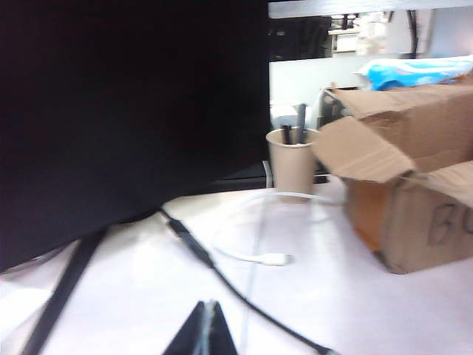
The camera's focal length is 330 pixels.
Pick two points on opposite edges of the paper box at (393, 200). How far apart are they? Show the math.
Physical size ≈ 20.3 cm
Edge pixels: (393, 89), (393, 271)
Size in pixels = 271 − 89 = 182 px
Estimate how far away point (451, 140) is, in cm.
39.4
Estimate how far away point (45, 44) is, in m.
0.275
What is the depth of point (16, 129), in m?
0.281
